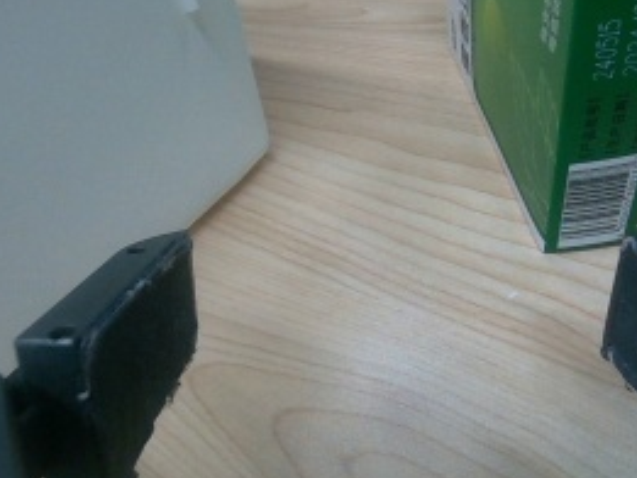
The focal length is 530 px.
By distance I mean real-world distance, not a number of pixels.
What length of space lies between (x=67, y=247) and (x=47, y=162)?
25mm

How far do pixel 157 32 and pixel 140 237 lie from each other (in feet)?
0.200

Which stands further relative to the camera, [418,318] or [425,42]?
[425,42]

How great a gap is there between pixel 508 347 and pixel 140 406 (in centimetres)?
9.6

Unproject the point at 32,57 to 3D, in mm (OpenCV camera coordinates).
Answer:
(-65, -42, 125)

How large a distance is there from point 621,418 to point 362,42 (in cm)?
21.9

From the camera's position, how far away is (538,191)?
150mm

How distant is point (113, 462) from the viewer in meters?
0.068

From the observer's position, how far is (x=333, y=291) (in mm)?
161

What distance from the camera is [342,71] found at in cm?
25.7

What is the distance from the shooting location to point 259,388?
0.141m

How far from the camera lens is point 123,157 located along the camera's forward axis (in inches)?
6.06

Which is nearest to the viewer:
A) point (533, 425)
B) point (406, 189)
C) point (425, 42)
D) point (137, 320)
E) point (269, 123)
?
point (137, 320)

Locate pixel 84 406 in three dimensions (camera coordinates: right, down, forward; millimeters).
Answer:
(-27, 20, 64)

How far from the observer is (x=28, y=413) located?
0.210ft

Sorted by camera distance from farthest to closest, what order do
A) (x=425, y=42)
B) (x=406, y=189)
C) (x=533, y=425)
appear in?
(x=425, y=42)
(x=406, y=189)
(x=533, y=425)

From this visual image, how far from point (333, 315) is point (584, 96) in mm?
87

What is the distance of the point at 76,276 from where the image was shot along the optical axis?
0.154 m

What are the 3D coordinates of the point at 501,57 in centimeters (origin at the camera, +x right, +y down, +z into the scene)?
(5.8, -5.7, 16.4)

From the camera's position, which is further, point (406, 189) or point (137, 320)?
point (406, 189)

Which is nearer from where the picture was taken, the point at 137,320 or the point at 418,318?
the point at 137,320

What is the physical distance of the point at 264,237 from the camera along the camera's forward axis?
18.3 cm

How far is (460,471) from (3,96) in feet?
0.435
